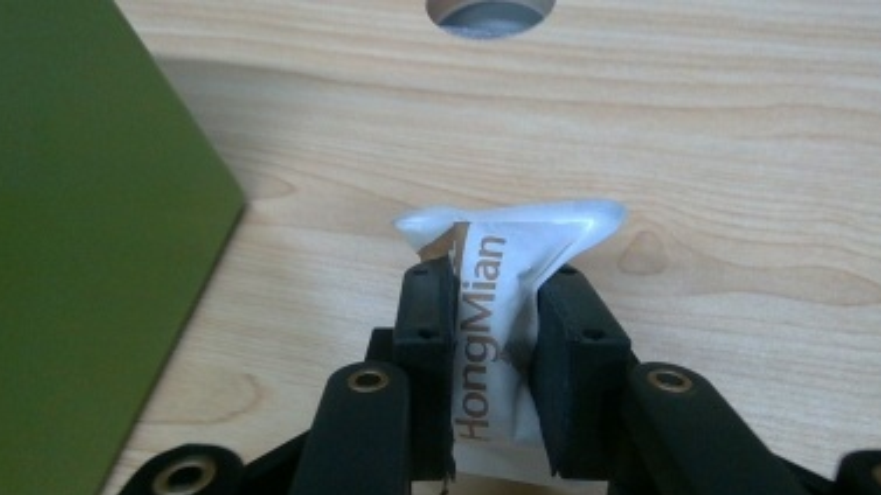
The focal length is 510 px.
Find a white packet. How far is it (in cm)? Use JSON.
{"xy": [510, 246], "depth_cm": 9.2}
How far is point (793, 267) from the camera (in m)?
0.130
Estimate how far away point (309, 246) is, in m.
0.149
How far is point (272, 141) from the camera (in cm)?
17.1
